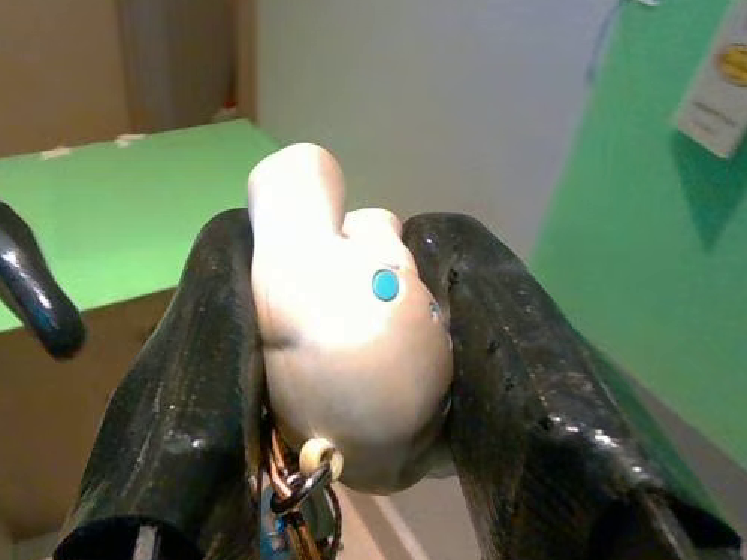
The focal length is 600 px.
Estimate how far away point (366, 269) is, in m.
0.07
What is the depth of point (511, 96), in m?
0.54
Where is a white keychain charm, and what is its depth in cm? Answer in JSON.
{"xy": [344, 309], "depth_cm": 7.0}
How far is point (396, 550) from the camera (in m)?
0.90
